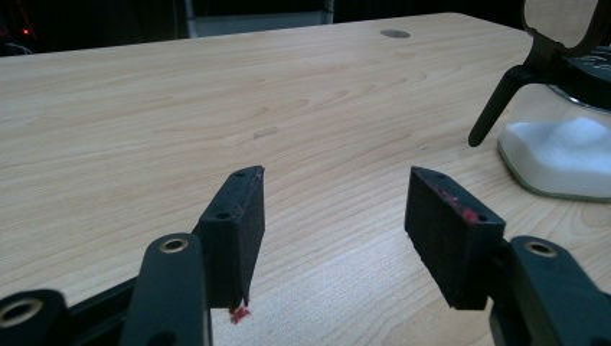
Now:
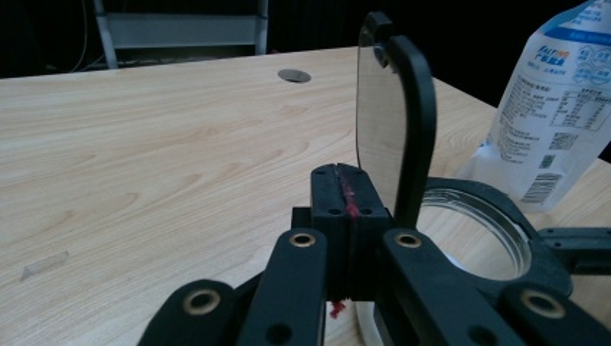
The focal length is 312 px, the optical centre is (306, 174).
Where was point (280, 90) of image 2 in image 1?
[386, 42]
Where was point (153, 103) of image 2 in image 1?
[290, 51]
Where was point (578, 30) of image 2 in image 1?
out of view
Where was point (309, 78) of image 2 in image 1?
[408, 35]
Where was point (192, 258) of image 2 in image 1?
[365, 134]
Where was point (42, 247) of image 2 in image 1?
[258, 124]
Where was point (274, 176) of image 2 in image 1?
[406, 93]
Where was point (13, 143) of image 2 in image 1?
[207, 73]
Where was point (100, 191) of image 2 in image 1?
[279, 98]
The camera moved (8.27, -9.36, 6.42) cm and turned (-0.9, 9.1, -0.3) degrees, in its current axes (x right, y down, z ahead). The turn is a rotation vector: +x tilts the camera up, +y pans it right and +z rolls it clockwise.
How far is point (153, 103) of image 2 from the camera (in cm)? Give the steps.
Same point in image 1: (290, 51)
Lens distortion: small
Corrected for the turn = (290, 51) rotated by (0.9, -9.1, 0.3) degrees = (240, 42)
Shift in x = 240 - 153 = 87 px
Pixels from centre = 240 - 306 = -66 px
Depth = (focal length · move right - pixels from centre · move ahead) / shift = (312 · 8.27 - (-66) · 6.42) / 87 = (2580.24 - (-423.72)) / 87 = 3003.96 / 87 = 34.5 cm
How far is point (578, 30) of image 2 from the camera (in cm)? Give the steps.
Same point in image 1: out of view, so can't triangulate
Depth ≈ 20.7 cm
